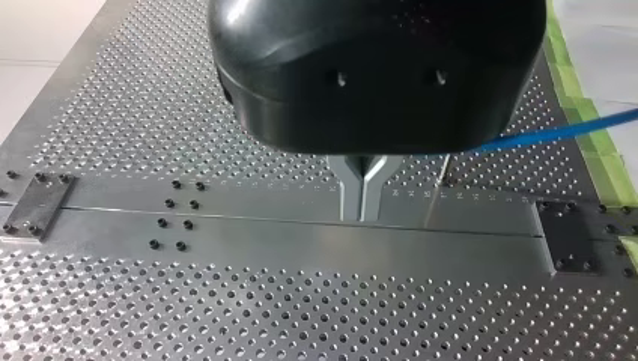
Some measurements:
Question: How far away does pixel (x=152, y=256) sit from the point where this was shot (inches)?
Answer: 20 in

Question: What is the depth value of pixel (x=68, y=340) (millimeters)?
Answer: 449 mm

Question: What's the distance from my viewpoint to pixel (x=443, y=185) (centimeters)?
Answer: 58 cm

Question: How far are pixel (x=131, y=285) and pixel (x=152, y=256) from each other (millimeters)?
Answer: 38 mm

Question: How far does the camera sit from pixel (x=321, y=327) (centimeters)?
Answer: 46 cm

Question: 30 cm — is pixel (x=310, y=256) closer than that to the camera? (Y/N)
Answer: N

